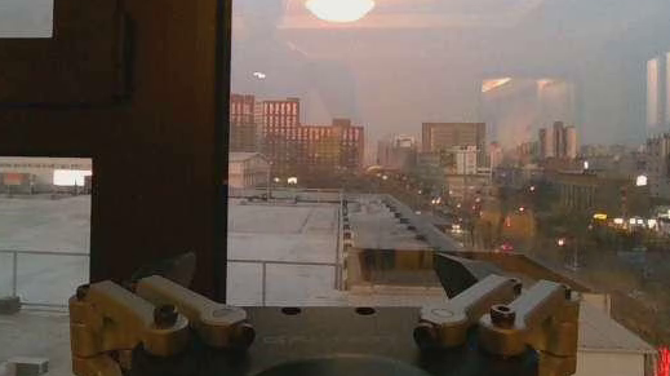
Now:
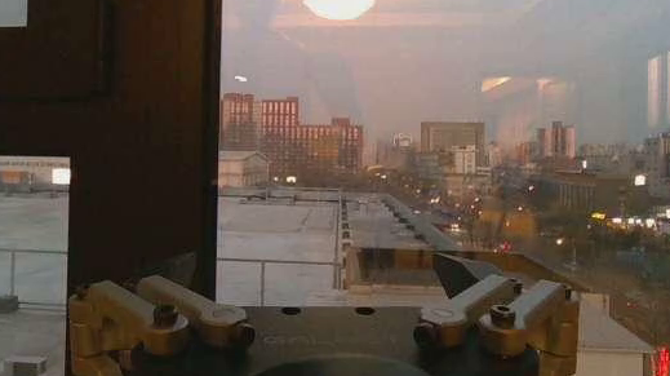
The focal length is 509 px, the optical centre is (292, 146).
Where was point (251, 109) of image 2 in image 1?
[252, 110]
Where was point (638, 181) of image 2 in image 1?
[639, 181]
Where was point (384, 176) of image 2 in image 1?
[384, 177]
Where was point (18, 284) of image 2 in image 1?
[21, 286]
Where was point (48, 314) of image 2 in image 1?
[52, 315]
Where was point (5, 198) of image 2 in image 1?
[7, 199]
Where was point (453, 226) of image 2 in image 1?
[454, 227]
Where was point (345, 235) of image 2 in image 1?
[346, 236]
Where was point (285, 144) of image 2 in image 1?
[286, 145]
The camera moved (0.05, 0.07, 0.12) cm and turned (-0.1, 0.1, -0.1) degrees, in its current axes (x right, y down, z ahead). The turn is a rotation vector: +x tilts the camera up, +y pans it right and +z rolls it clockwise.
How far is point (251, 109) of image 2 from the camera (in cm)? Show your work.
Same point in image 1: (252, 110)
Lens distortion: small
Without the rotation = (252, 110) rotated by (0.1, -0.1, 0.1) degrees = (251, 109)
Shift in x = 251 − 251 = 0 px, too small to triangulate
Depth ≈ 55.5 cm
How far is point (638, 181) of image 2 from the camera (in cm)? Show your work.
Same point in image 1: (639, 181)
Lens distortion: small
Without the rotation = (639, 181) rotated by (0.1, -0.1, 0.1) degrees = (638, 181)
Shift in x = 638 − 638 = 0 px, too small to triangulate
Depth ≈ 55.8 cm
